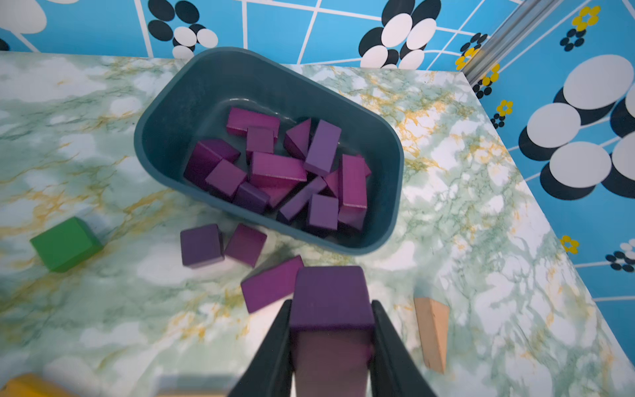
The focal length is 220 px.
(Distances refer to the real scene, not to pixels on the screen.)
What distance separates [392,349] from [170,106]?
0.799 ft

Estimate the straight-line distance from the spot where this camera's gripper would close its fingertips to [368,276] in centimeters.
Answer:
18.0

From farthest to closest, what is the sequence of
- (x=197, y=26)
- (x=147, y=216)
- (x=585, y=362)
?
(x=585, y=362) > (x=197, y=26) > (x=147, y=216)

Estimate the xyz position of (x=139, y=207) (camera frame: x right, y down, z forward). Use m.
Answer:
(-0.184, 0.019, 0.216)

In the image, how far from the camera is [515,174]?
0.425 metres

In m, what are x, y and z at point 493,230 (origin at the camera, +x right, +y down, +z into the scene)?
(0.262, 0.066, 0.352)

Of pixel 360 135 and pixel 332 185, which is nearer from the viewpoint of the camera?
pixel 332 185

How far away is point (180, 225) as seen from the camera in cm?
22.1

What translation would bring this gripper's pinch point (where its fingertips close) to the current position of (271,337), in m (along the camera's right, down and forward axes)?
(-0.019, -0.005, -0.024)

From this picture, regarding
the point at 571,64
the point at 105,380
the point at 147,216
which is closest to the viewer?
the point at 105,380

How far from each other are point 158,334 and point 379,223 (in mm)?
219

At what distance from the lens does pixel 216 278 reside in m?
0.215

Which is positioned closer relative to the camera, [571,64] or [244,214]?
[244,214]

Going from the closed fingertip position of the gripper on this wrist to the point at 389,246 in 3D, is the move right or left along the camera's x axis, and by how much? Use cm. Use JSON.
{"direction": "right", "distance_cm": 7.8}

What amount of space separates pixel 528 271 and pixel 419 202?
0.202m

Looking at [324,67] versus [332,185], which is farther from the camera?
[324,67]

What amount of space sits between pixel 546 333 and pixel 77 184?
1.906 ft

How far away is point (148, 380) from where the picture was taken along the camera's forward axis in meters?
0.176

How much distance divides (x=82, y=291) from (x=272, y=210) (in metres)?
0.163

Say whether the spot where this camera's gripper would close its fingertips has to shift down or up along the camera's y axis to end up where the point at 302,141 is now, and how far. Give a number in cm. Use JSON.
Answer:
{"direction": "up", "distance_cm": 10.0}

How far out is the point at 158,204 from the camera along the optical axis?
0.222 m

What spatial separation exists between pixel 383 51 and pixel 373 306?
17.20 inches

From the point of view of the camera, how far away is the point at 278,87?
0.883 ft

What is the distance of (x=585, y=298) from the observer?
359 mm

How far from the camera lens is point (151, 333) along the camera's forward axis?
0.610 feet

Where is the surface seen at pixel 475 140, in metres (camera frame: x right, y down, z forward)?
(0.281, -0.082, 0.426)

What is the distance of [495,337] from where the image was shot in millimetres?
283
